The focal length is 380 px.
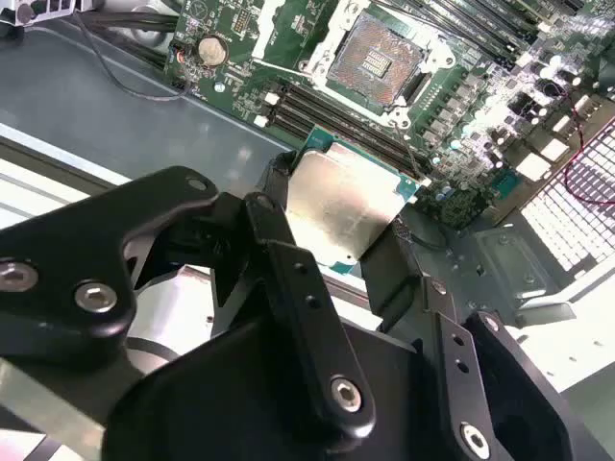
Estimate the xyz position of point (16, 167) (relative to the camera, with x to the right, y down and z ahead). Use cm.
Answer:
(-14.0, -2.9, 18.2)

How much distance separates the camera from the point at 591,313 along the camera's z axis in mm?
235

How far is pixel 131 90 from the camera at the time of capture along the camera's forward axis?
265 millimetres

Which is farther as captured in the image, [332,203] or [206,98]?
[206,98]

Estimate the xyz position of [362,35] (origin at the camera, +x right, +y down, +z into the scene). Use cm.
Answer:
(4.1, -13.9, 27.4)

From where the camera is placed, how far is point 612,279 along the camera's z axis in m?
0.229

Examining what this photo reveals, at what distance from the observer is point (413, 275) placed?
128 mm

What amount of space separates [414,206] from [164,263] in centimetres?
29.4

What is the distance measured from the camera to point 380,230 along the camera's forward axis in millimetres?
152

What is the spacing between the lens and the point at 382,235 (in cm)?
15.2

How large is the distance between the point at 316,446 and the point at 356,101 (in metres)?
0.281

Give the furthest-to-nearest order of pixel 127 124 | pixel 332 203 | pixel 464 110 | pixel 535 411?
pixel 464 110 > pixel 127 124 > pixel 332 203 > pixel 535 411

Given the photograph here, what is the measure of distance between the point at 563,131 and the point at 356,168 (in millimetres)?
247

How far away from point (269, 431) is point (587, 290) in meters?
0.253

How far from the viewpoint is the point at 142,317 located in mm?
411

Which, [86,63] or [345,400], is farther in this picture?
[86,63]

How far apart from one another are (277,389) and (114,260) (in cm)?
3.9

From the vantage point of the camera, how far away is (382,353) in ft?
0.292

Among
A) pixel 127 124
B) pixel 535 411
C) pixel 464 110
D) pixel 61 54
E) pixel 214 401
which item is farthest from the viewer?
pixel 464 110

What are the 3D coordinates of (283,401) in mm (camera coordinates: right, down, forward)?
(-4, 31, 67)

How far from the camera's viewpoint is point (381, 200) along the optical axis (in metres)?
0.147

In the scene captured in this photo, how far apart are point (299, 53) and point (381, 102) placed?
2.90 inches

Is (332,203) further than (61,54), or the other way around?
(61,54)
